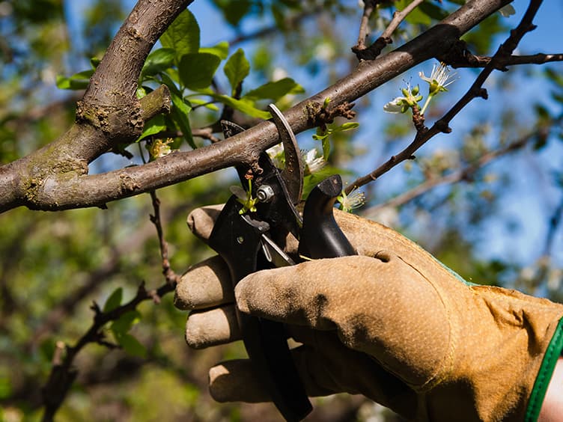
the green leaf at pixel (275, 90) ↔ the black shear handle at pixel (323, 224) distance	5 in
the pruning shears longest dimension	7 in
real-world larger the curved hook blade at pixel (290, 156)/the green leaf at pixel (275, 90)	The curved hook blade
